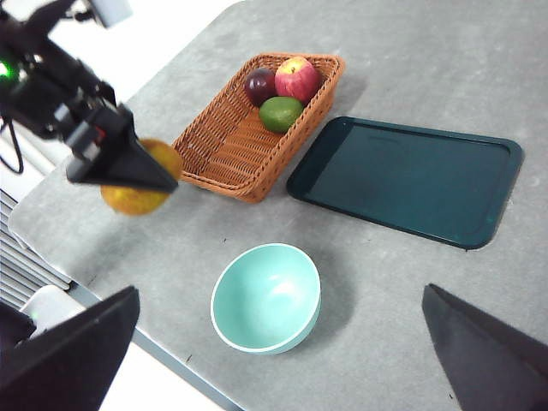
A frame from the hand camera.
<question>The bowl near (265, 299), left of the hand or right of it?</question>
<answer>left</answer>
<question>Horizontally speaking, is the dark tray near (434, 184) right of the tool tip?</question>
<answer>yes</answer>
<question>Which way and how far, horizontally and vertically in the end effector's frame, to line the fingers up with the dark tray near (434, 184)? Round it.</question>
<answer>right: 7 inches and down: 3 inches</answer>
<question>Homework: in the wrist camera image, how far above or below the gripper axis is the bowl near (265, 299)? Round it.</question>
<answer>down: 8 inches</answer>
